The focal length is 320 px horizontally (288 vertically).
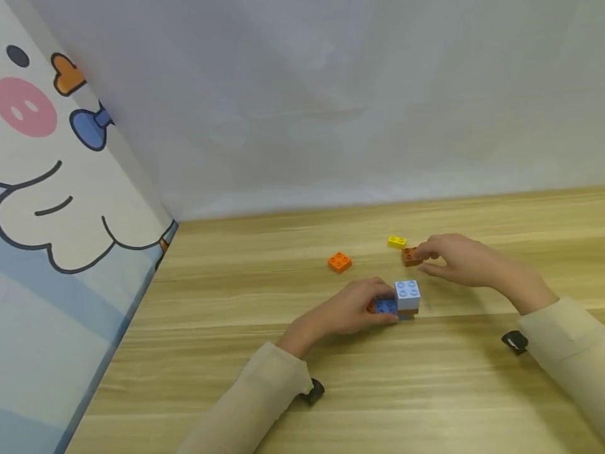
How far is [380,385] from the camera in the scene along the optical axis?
0.425 metres

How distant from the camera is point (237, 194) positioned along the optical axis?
69.9cm

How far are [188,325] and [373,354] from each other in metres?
0.313

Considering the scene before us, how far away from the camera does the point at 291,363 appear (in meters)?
0.386

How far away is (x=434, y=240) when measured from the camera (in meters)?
0.469

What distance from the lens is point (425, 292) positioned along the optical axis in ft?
1.752

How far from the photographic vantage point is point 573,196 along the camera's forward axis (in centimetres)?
55.6

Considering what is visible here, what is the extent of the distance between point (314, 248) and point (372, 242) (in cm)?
11.5

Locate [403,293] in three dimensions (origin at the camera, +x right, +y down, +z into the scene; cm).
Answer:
(14.5, 10.6, 45.0)

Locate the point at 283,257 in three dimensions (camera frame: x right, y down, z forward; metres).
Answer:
(-0.037, 0.066, 0.632)

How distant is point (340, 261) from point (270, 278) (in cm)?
13.6

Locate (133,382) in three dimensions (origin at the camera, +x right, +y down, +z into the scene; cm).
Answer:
(-25.4, 26.0, 50.4)

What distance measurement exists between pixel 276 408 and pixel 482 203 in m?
0.521

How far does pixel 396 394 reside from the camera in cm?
41.4

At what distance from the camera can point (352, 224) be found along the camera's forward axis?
2.142ft

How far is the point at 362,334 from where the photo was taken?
19.68 inches

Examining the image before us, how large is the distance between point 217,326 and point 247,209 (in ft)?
0.945
